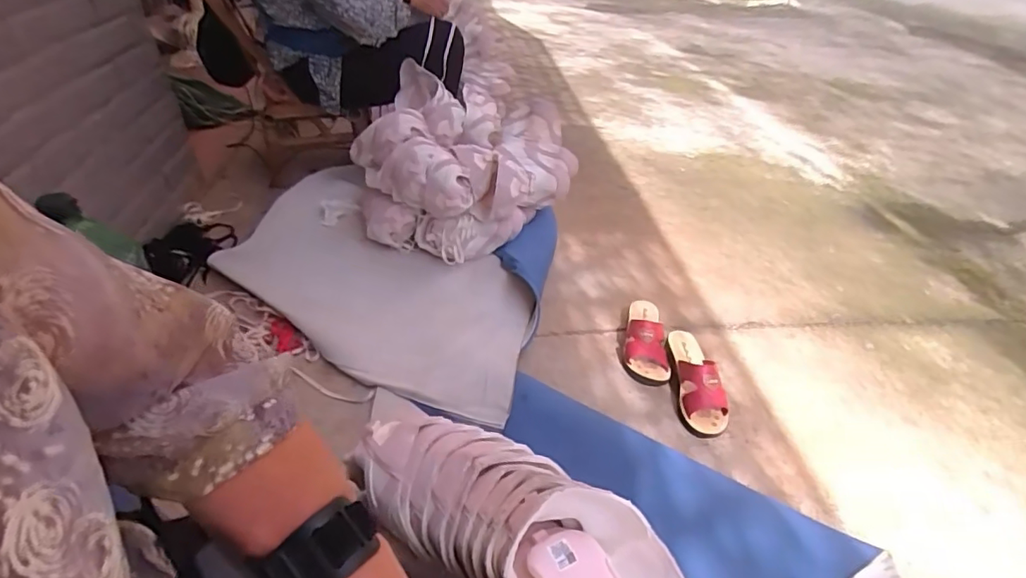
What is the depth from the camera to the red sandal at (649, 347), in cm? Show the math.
Edge pixels: (637, 300), (650, 384)
Real span across the view ~ 17.9 cm
Apparent span = sqrt((650 - 637)**2 + (384 - 300)**2) = 85 px
Focal length ~ 530 px
Distance from the camera = focal length * real span / apparent span = 530 * 17.9 / 85 = 111.6 cm
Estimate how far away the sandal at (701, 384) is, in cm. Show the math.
Edge pixels: (690, 333), (709, 437)
Real span across the view ~ 20.3 cm
Apparent span = sqrt((709 - 690)**2 + (437 - 333)**2) = 106 px
Distance from the camera = focal length * real span / apparent span = 530 * 20.3 / 106 = 101.5 cm
